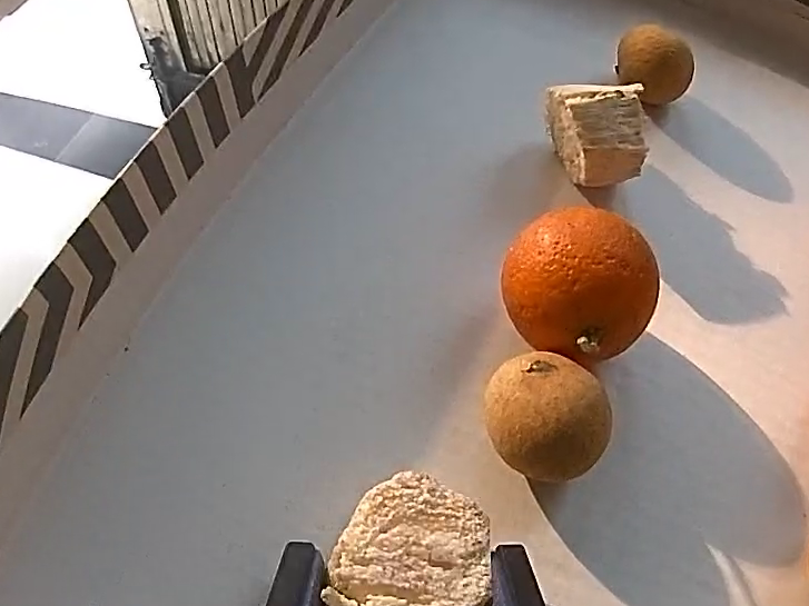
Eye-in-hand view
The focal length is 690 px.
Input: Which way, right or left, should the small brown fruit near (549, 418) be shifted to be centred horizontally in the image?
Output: left
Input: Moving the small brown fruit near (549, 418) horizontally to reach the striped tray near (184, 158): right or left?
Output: left
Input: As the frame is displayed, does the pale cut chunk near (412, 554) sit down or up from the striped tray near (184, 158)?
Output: down
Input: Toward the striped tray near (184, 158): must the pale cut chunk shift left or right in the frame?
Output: left
